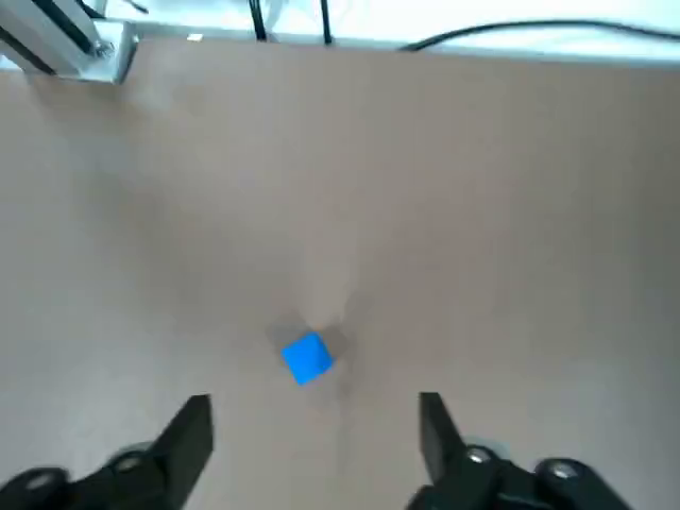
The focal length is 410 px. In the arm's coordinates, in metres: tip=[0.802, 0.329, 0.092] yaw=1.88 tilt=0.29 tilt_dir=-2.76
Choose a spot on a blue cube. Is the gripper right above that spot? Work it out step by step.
Blue cube: pixel (307, 356)
Going straight down, the gripper lands at: (330, 377)
Offset right in the picture: about -0.012 m
Offset up in the picture: about 0.013 m
Picture right, in the arm's axes = (cos(yaw), sin(yaw)) = (cos(1.88), sin(1.88)) = (-0.304, 0.953)
Picture up, in the arm's axes = (-sin(yaw), cos(yaw)) = (-0.953, -0.304)
Move = offset right * picture right + offset up * picture up = -0.012 * (-0.304, 0.953) + 0.013 * (-0.953, -0.304) = (-0.009, -0.015) m
Target = tip + move = (0.802, 0.329) + (-0.009, -0.015) = (0.793, 0.314) m
Distance to move = sqrt((-0.009)^2 + (-0.015)^2) = 0.017 m
Lined up (within 0.02 m)? 0.017 < 0.02, so yes
